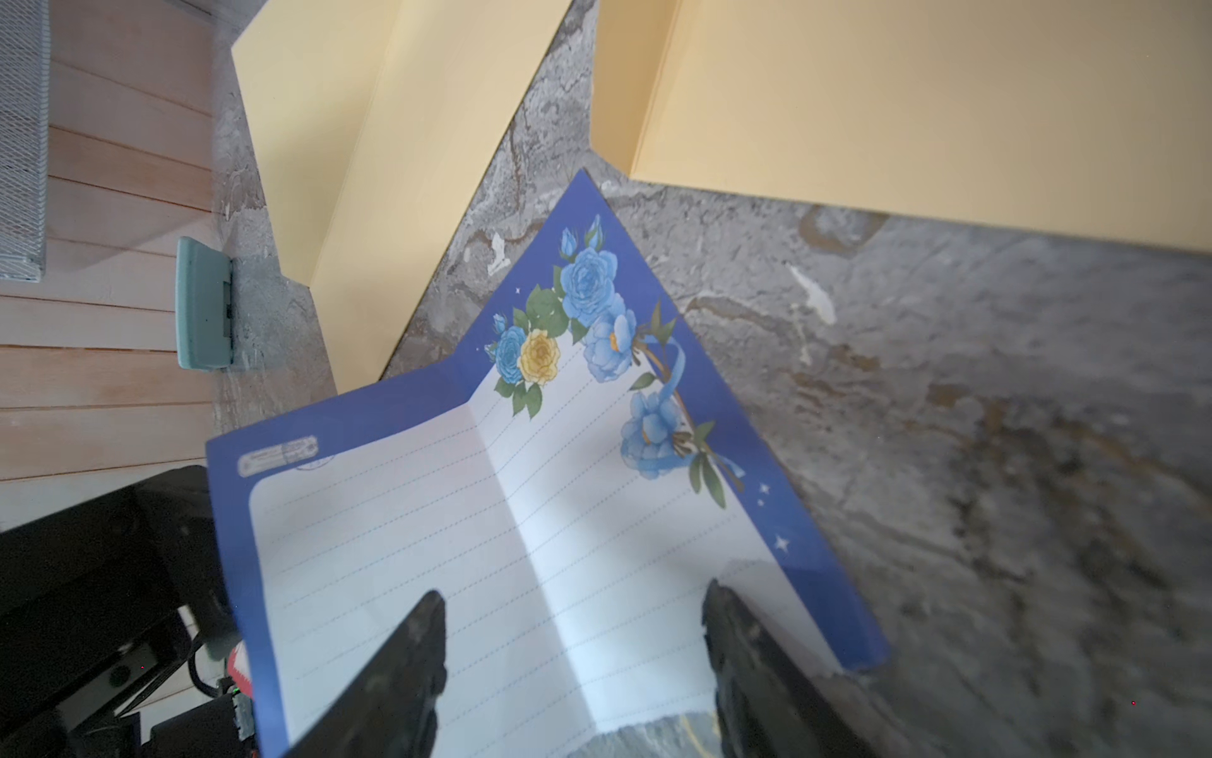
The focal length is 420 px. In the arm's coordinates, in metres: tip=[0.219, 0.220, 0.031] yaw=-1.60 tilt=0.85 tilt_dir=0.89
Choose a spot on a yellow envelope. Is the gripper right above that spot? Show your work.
Yellow envelope: pixel (1029, 114)
Spot straight below the gripper: (645, 578)
Offset right in the image ≈ 0.071 m
Offset up in the image ≈ 0.089 m
Image right, in the arm's axes = (cos(yaw), sin(yaw)) = (cos(-1.60), sin(-1.60)) = (-0.029, -1.000)
Image up, in the arm's axes = (-sin(yaw), cos(yaw)) = (1.000, -0.029)
Move = offset right × image right + offset up × image up = 0.071 × (-0.029, -1.000) + 0.089 × (1.000, -0.029) = (0.087, -0.074) m
New position = tip + move = (0.219, 0.220) + (0.087, -0.074) = (0.306, 0.146) m
Distance to move = √(0.087² + (-0.074)²) = 0.114 m
Lined up (within 0.02 m)? 0.114 ≥ 0.02, so no
